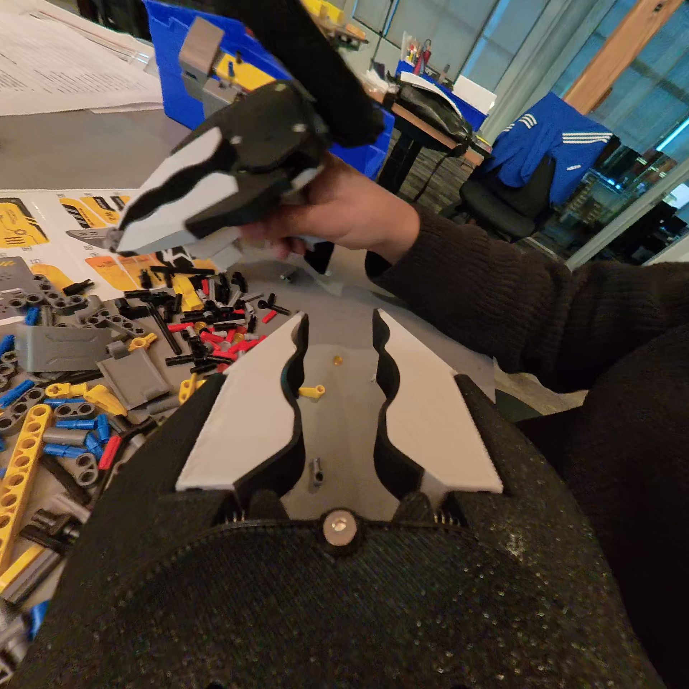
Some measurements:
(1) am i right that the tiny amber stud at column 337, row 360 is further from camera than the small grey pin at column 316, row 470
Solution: yes
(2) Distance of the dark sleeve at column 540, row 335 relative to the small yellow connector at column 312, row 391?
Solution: 24.8 centimeters
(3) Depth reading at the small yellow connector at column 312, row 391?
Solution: 21.3 centimeters
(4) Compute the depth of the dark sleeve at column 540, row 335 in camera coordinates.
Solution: 30.1 centimeters
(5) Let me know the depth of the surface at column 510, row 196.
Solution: 195.4 centimeters
